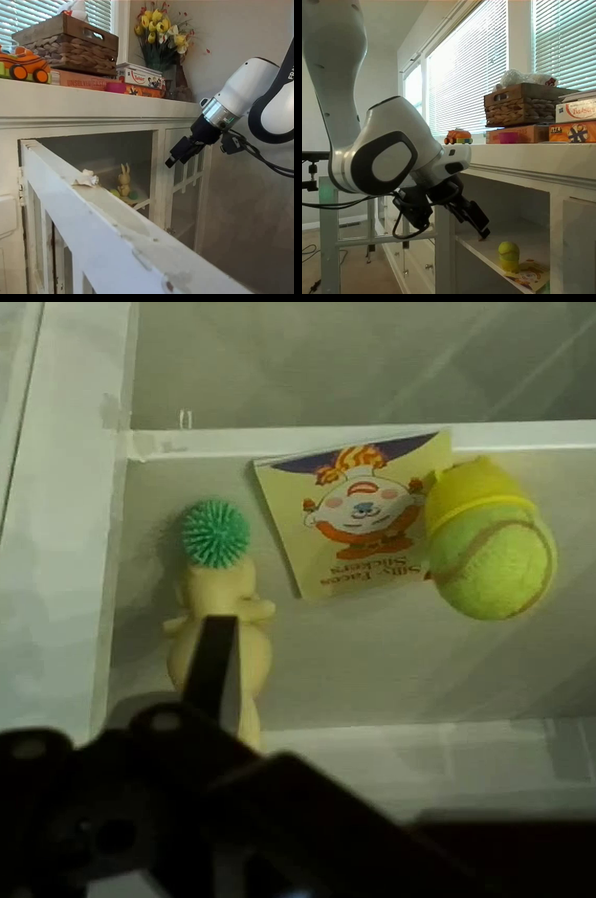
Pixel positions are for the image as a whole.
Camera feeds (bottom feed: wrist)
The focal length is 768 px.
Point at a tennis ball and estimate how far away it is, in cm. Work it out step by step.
Position in the image: (497, 568)
Edges: (438, 588), (549, 533)
Apparent size = sqrt((549 - 438)^2 + (588 - 533)^2) = 124 px
True size: about 6.0 cm
Depth = focal length * true size / apparent size = 768 * 6.0 / 124 = 37.2 cm
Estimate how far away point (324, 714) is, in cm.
70.5
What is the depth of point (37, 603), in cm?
31.1
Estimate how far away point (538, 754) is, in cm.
74.7
